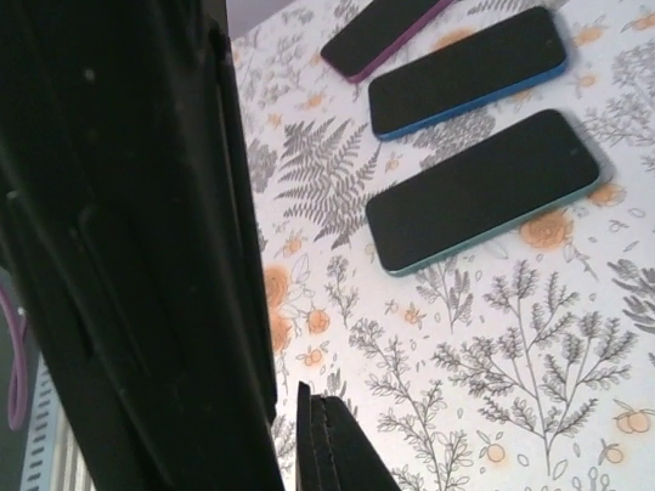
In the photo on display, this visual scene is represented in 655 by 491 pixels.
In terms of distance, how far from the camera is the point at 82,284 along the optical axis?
1.79 inches

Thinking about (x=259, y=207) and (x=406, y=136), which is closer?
(x=406, y=136)

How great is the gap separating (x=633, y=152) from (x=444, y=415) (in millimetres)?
197

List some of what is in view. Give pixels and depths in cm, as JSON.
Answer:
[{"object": "case", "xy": [486, 192], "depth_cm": 35.9}]

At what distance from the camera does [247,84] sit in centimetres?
56.1

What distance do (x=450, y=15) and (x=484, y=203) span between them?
20.3 centimetres

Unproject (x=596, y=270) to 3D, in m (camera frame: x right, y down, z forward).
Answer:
(0.152, 0.014, 0.314)

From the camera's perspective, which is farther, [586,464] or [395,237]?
[395,237]

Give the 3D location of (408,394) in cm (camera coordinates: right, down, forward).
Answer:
(4.9, 9.2, 32.8)

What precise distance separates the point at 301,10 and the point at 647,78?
0.356 metres

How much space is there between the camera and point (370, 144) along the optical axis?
0.438 m

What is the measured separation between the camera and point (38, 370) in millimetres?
501

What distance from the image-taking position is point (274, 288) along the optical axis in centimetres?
41.5

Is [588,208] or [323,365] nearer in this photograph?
[588,208]

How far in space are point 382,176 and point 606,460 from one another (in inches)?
9.32

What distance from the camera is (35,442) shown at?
454 millimetres

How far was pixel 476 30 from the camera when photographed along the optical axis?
441mm

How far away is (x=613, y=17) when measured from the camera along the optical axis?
0.387 meters
